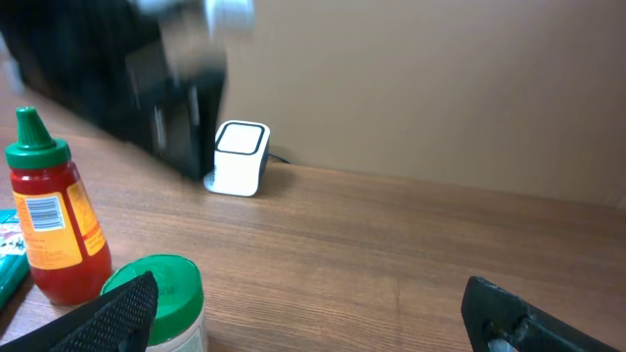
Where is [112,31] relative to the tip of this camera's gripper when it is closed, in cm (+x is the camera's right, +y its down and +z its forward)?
(-8.6, -9.7, 4.2)

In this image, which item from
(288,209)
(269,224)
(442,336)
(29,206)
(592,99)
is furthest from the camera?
(592,99)

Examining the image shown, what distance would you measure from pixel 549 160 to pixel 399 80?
317 millimetres

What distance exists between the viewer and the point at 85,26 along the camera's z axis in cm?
13.1

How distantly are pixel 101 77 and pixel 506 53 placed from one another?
0.58m

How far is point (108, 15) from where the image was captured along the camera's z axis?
0.443 feet

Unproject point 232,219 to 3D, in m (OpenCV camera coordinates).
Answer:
(-0.110, 0.063, 0.449)

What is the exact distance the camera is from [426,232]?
0.47 metres

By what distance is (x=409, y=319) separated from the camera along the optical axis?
0.32m

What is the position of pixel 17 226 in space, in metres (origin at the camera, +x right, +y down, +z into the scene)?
(-0.343, 0.060, 0.368)

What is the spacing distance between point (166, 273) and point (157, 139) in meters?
0.13

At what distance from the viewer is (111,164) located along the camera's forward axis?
56.9 centimetres

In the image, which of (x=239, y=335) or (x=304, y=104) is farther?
(x=304, y=104)

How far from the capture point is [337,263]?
384 mm

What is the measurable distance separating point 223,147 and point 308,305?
11.62 inches

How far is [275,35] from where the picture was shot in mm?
548

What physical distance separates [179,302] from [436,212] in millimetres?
429

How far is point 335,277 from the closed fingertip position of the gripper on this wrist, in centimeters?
28.2

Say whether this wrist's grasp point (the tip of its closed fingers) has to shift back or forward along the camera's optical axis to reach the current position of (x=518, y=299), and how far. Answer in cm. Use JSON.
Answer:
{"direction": "back", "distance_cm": 2.0}

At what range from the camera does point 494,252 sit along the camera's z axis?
43.3cm

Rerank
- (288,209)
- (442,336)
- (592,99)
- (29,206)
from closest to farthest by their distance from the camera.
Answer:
(29,206) → (442,336) → (288,209) → (592,99)

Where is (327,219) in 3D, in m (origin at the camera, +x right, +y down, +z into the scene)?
(0.025, 0.066, 0.471)

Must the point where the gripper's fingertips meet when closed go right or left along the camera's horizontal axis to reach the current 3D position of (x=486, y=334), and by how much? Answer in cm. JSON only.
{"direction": "right", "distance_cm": 4.7}

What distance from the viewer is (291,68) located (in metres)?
0.57

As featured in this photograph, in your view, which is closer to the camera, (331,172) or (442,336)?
(442,336)

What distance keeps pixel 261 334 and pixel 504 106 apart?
53.5 cm
